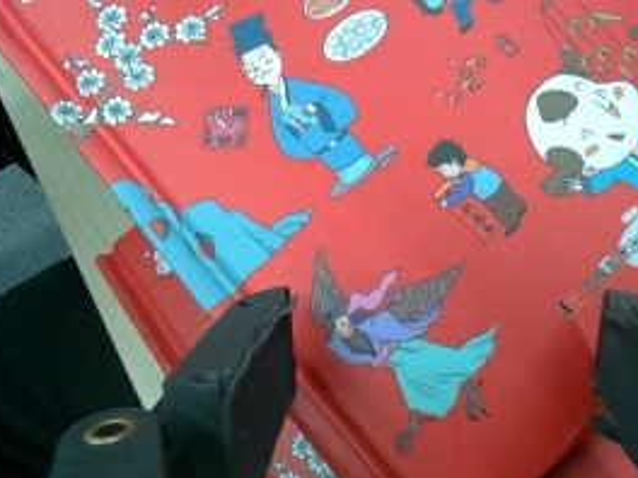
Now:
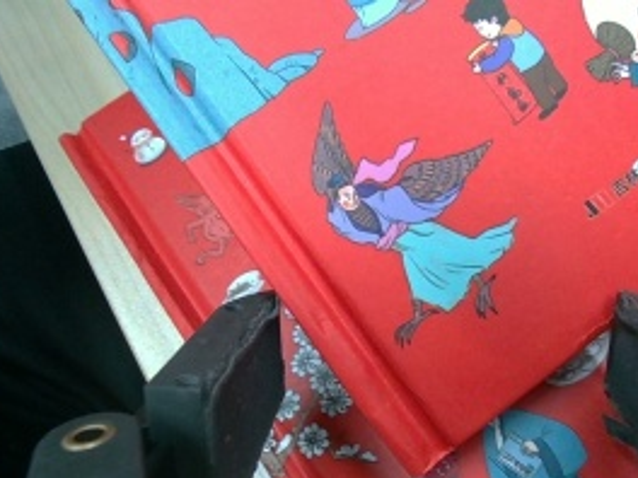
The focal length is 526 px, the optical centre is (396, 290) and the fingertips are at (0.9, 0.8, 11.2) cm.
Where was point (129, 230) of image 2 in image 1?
[152, 333]
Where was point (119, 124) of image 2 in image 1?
[144, 242]
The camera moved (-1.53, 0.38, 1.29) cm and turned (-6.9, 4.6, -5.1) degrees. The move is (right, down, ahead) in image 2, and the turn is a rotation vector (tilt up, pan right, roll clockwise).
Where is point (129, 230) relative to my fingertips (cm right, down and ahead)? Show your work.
In image 1: (152, 333)
Lens distortion: small
Corrected for the turn = (152, 333) rotated by (6.9, -4.6, 5.1) degrees = (98, 245)
Disparity in x = 98 - 129 = -31 px
Pixels from centre = 98 - 396 = -298 px
Depth = (focal length * move right - pixels from centre * move ahead) / disparity = (526 * (-1.53) - (-298) * 1.29) / (-31) = (-804.78 - (-384.42)) / (-31) = -420.36 / (-31) = 13.6 cm
Right of the camera = (x - centre x) * depth / focal length = (129 - 396) * 13.6 / 526 = -6.9 cm
Down from the camera = (y - centre y) * depth / focal length = (230 - 290) * 13.6 / 526 = -1.6 cm
Offset = (right, down, depth) - fingertips = (-6.9, -1.6, 13.6) - (0.9, 0.8, 11.2) = (-7.8, -2.4, 2.4) cm
Between the fingers? no
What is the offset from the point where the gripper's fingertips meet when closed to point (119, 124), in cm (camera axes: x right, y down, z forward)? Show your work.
In image 1: (144, 242)
Lens distortion: small
Corrected for the turn = (144, 242) rotated by (6.9, -4.6, 5.1) degrees = (92, 148)
Disparity in x = 92 - 119 = -27 px
Pixels from centre = 92 - 396 = -304 px
Depth = (focal length * move right - pixels from centre * move ahead) / disparity = (526 * (-1.53) - (-304) * 1.29) / (-27) = (-804.78 - (-392.16)) / (-27) = -412.62 / (-27) = 15.3 cm
Right of the camera = (x - centre x) * depth / focal length = (119 - 396) * 15.3 / 526 = -8.1 cm
Down from the camera = (y - centre y) * depth / focal length = (124 - 290) * 15.3 / 526 = -4.8 cm
Offset = (right, down, depth) - fingertips = (-8.1, -4.8, 15.3) - (0.9, 0.8, 11.2) = (-9.0, -5.6, 4.1) cm
Between the fingers? no
